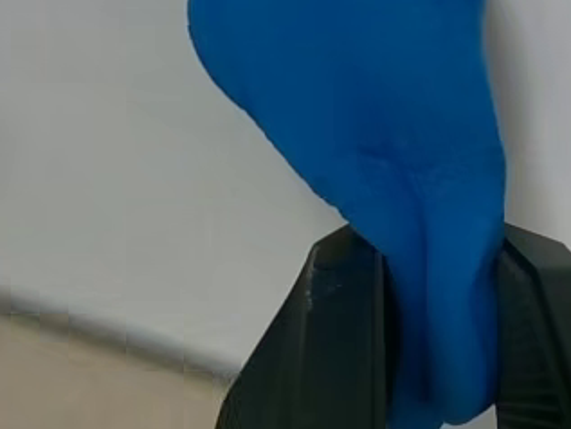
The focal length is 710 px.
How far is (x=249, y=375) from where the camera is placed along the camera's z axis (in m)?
0.072

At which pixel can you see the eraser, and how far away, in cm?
[346,27], 8.5 cm

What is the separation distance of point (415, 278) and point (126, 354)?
102 millimetres

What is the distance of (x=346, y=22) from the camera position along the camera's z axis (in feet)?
0.277

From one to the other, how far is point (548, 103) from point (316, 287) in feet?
0.168

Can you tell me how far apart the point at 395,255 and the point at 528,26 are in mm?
40

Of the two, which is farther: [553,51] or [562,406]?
[553,51]

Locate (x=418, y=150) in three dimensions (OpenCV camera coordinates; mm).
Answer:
(16, -8, 86)

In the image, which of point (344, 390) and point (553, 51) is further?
point (553, 51)

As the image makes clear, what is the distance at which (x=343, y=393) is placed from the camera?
65mm

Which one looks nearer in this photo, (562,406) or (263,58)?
(562,406)

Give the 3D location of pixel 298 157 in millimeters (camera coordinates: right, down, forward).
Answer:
(2, -7, 90)

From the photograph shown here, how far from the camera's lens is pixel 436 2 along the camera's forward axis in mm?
81

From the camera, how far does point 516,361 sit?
0.249 feet

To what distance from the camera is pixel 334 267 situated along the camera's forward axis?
7.9 centimetres

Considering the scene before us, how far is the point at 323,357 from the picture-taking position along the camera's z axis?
6.8 centimetres

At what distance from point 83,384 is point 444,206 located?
11.1cm

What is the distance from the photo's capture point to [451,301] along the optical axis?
8.3 centimetres
